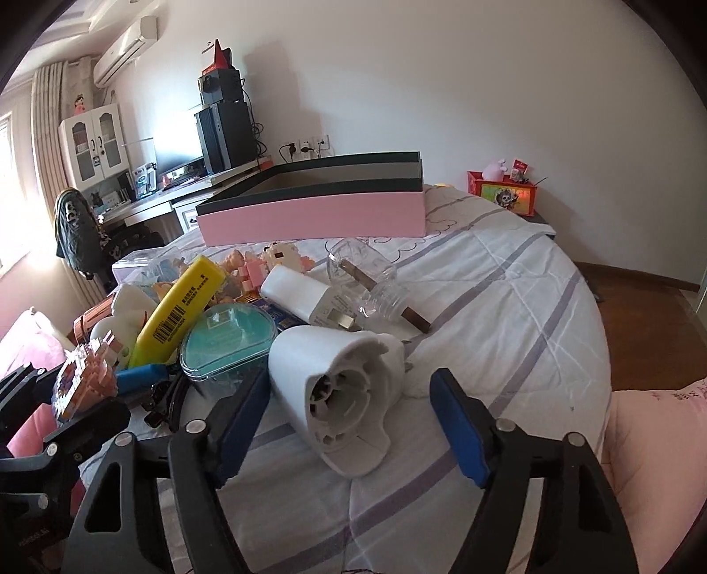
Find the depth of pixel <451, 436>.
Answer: 3.4 inches
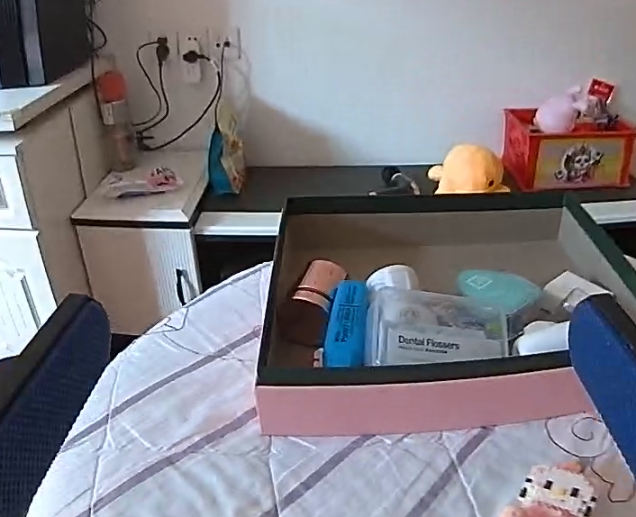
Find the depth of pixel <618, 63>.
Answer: 54.2 inches
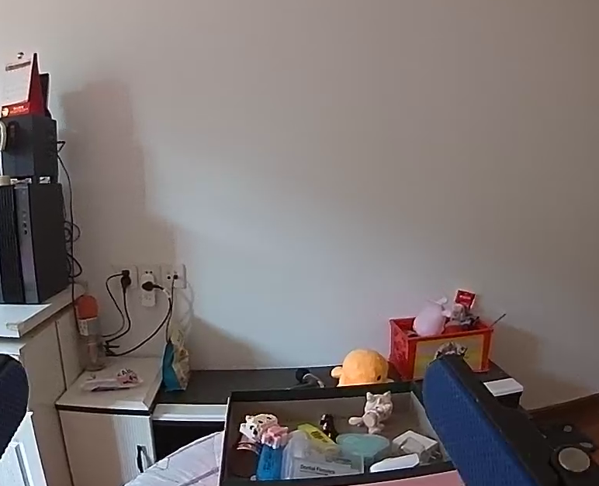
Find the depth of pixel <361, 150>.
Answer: 65.5 inches
